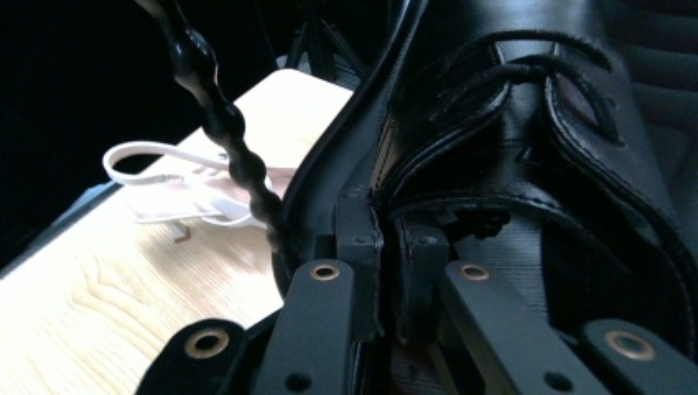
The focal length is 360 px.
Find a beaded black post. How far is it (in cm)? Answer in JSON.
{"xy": [193, 55], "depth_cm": 11.2}
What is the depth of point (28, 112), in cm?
85.3
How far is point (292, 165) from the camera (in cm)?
40.6
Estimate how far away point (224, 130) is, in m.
0.135
